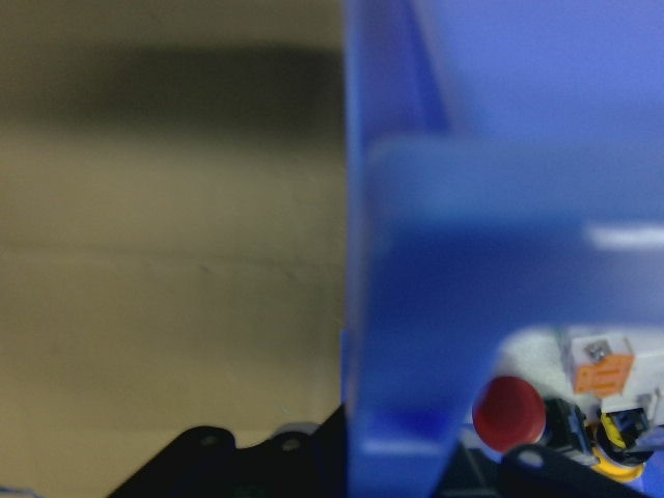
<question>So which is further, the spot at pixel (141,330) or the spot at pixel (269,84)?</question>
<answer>the spot at pixel (141,330)</answer>
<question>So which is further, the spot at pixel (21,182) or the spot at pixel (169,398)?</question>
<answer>the spot at pixel (169,398)</answer>
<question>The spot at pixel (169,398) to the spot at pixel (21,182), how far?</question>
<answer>approximately 7.6 inches</answer>
